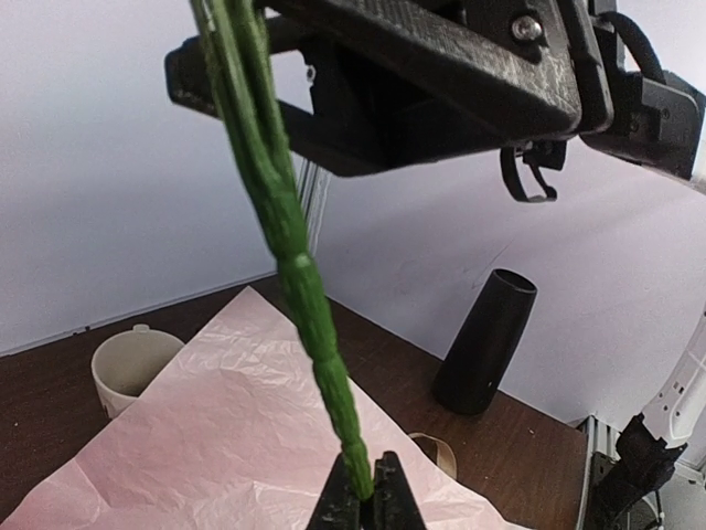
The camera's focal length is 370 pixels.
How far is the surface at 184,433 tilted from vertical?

5°

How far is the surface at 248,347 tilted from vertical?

51°

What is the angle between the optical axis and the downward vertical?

69°

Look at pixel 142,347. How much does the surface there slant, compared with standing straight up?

22°

